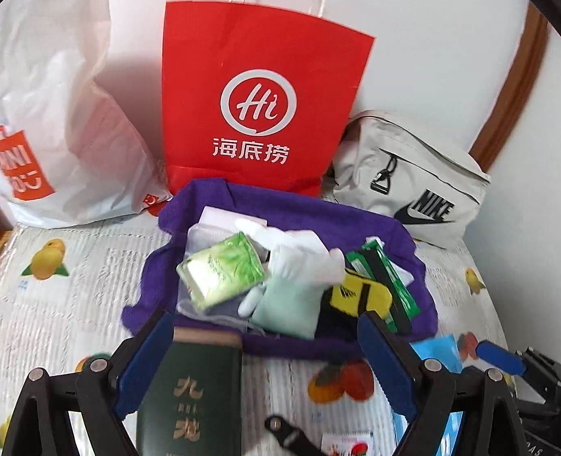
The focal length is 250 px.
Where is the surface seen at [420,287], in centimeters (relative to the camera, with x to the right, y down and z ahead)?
(20.0, 8.1, 31.0)

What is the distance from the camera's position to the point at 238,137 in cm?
29.0

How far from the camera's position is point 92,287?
0.223m

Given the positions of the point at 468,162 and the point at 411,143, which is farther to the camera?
the point at 468,162

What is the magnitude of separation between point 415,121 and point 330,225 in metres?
0.240

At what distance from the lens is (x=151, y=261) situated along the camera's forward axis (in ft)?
0.744

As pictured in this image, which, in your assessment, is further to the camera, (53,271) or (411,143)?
(411,143)

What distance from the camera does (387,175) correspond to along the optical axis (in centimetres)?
36.1

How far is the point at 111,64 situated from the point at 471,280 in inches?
29.88

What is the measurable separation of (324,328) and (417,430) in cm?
22.1

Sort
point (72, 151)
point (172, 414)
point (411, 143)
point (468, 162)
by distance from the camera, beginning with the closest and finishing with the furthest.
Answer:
point (172, 414) → point (72, 151) → point (411, 143) → point (468, 162)

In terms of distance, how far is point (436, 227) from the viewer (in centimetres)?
39.5

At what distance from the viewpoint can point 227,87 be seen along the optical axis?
0.788 feet

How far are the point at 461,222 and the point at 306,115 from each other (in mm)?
366

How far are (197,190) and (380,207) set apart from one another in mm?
281

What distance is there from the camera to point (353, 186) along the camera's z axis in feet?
1.289

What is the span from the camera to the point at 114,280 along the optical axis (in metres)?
0.238

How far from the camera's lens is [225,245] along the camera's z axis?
24.3cm

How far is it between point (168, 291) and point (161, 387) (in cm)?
10.0

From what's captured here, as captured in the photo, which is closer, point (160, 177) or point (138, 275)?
point (138, 275)

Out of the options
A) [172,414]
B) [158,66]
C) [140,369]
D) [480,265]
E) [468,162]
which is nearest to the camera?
[140,369]

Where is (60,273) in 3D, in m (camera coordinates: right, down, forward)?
(-0.272, 0.052, 0.216)

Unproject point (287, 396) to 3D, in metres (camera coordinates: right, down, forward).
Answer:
(0.010, 0.168, 0.209)
